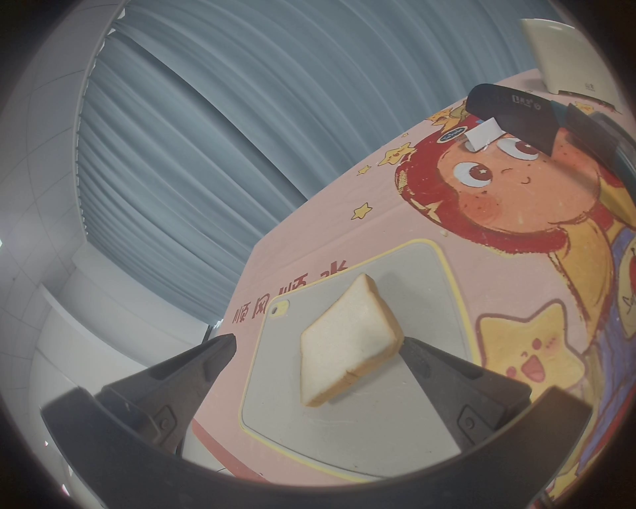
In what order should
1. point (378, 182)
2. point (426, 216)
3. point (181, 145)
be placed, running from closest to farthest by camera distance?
point (426, 216)
point (378, 182)
point (181, 145)

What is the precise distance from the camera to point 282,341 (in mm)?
200

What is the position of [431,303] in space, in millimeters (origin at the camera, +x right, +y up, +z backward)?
(85, -37, -113)

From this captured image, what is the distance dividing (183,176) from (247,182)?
0.484 m

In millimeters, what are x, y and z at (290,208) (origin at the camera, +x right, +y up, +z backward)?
(-171, 283, -1029)

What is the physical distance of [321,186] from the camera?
948 millimetres

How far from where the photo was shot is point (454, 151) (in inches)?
7.27

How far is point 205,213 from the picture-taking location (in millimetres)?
1111

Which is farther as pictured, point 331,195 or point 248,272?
point 248,272

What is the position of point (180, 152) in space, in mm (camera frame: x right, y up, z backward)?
(-845, 628, -782)

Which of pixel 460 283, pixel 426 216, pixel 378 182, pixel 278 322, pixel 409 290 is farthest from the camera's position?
pixel 378 182

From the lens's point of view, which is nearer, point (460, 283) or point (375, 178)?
point (460, 283)

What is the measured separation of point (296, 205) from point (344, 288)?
2.958 feet

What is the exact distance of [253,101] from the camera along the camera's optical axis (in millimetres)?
645

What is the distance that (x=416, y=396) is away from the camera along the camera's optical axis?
0.265ft

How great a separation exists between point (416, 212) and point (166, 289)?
300.0 cm

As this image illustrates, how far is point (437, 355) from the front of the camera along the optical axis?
6.1 centimetres

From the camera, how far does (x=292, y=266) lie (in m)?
0.309

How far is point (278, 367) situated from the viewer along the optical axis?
0.576ft

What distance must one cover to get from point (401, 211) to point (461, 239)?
88mm

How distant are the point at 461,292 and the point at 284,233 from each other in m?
0.416

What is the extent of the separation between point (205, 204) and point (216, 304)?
155.1cm

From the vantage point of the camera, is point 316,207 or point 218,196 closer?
point 316,207
